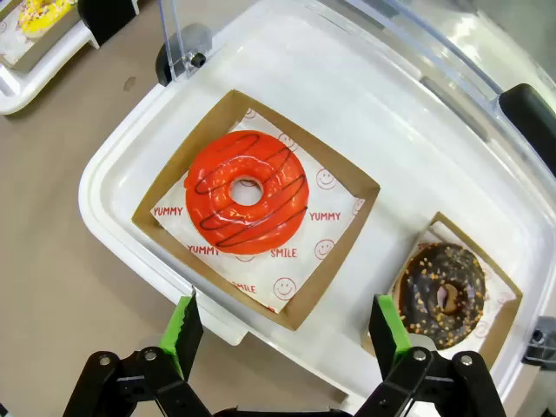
The red glazed donut at (240, 229): how wide in meters? Just the number.
0.088
How far is the chocolate nut donut at (443, 291) away from the red glazed donut at (240, 229) in meters? Just the number.
0.176
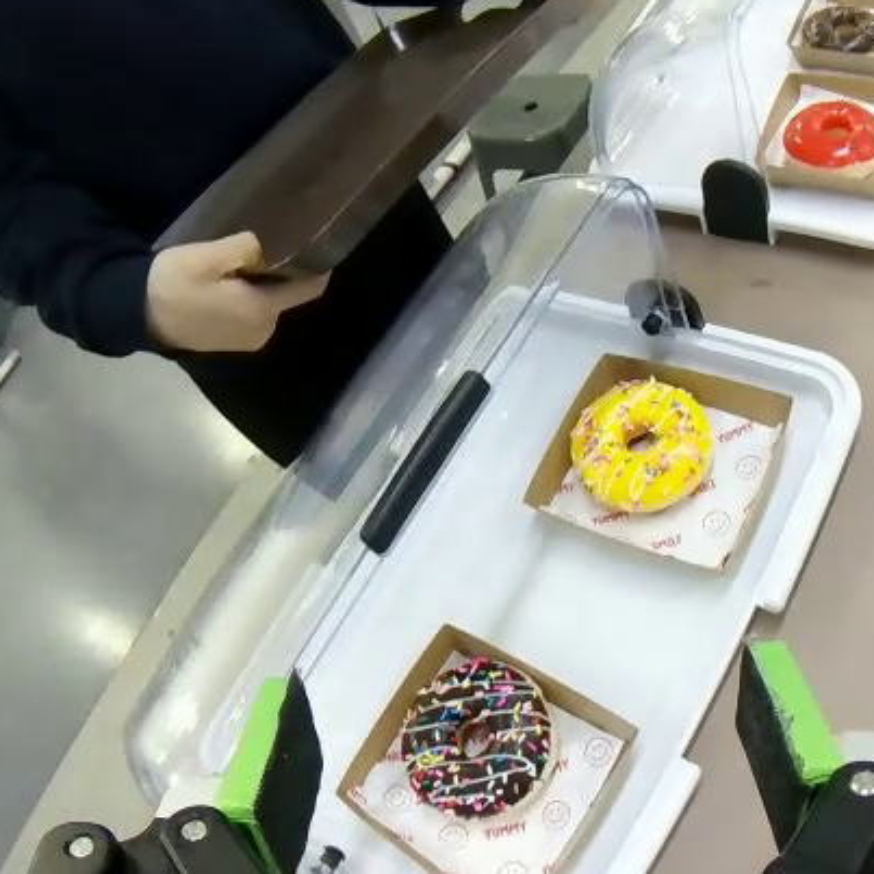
The yellow donut at (640, 441): how wide in meters? Just the number.
0.092
How far is the sprinkled donut at (480, 701) away from the yellow donut at (640, 441) in meters? Just the number.
0.209
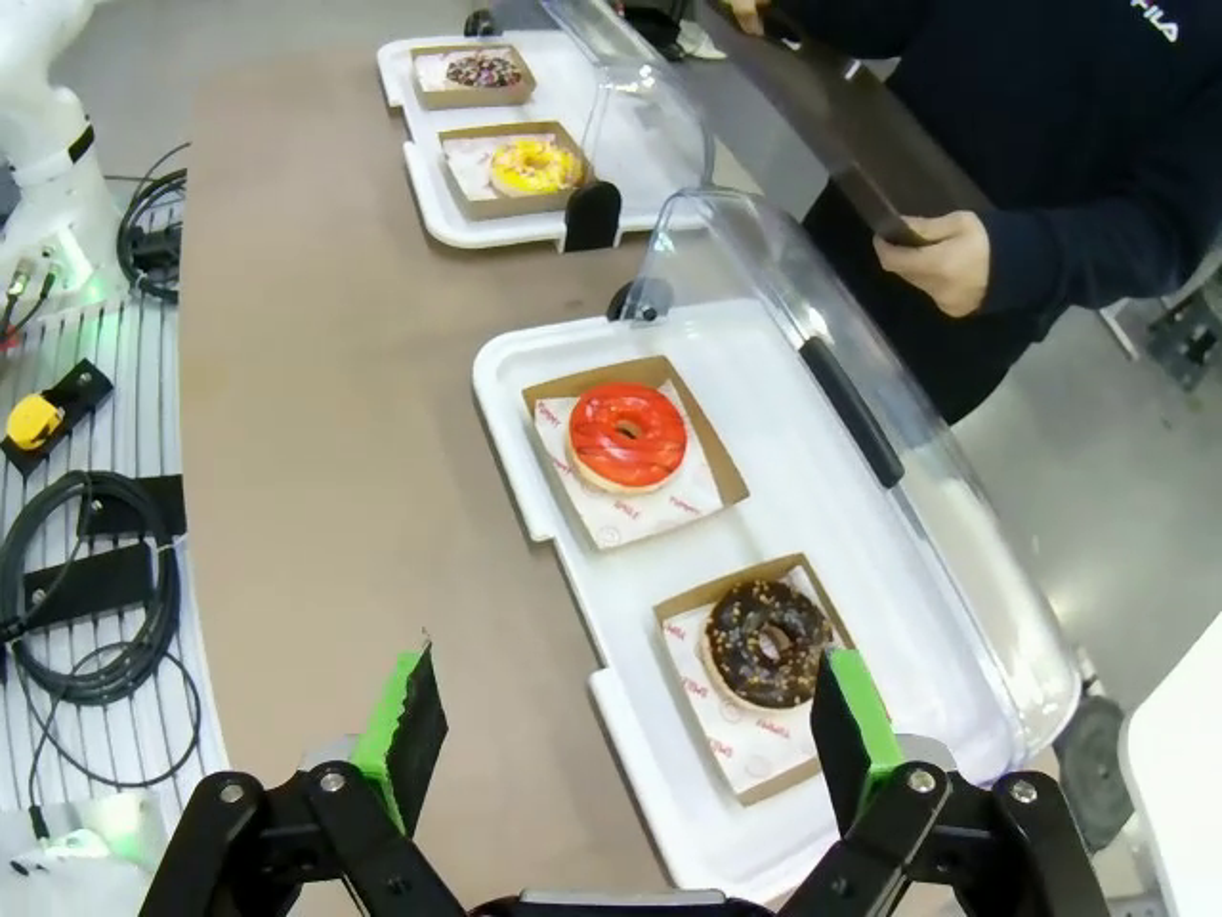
How far is the yellow donut at (527, 167) away from the red glazed donut at (625, 428) in meters? Just the number.
0.328
